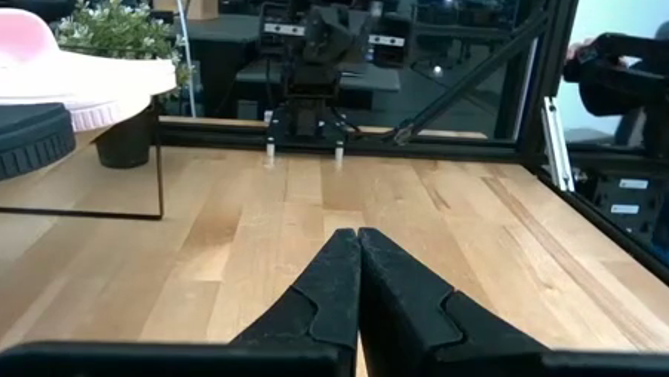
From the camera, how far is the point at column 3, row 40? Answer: 0.40 m
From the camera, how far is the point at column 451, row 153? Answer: 0.81 m
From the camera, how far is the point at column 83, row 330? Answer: 0.35 m
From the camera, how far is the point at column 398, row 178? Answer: 0.70 m
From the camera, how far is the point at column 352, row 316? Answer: 0.07 m
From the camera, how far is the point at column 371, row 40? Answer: 0.59 m
